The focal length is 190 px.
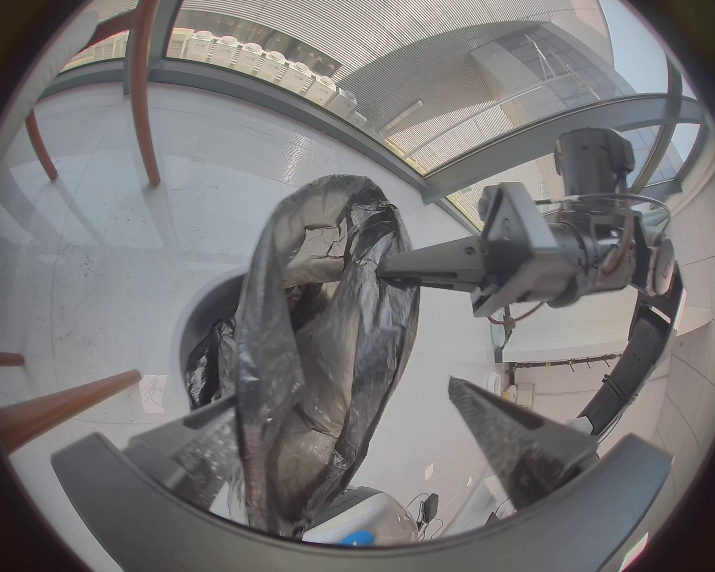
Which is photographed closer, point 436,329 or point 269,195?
point 269,195

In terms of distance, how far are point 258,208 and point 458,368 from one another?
4.420 ft

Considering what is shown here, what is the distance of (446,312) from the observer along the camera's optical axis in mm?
1104

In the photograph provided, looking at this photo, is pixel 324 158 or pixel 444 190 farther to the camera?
pixel 444 190

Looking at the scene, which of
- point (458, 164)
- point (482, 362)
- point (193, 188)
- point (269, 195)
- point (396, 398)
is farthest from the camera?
point (482, 362)

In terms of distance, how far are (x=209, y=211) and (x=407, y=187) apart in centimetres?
101.0

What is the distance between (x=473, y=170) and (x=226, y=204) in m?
1.16

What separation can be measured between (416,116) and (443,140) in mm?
232

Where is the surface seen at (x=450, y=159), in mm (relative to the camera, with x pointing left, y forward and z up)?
(-541, 947, 750)

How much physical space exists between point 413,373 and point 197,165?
1057 mm

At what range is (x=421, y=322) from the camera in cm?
89.4

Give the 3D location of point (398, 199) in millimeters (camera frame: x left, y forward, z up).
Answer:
(-211, 951, 457)

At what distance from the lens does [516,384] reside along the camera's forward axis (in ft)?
7.96

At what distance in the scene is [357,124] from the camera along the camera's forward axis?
0.70 m

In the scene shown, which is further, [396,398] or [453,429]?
[453,429]

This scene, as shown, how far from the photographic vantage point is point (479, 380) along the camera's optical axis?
1379mm

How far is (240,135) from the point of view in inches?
18.52

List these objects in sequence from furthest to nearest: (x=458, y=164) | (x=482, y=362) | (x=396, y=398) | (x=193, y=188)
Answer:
(x=482, y=362)
(x=458, y=164)
(x=396, y=398)
(x=193, y=188)

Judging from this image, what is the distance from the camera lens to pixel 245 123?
485mm

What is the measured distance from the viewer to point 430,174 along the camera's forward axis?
3.517ft

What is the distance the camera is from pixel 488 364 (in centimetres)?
161.9

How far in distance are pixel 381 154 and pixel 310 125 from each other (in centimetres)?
36.6

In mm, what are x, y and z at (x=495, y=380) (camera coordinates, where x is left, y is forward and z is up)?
(-1432, 1633, -969)
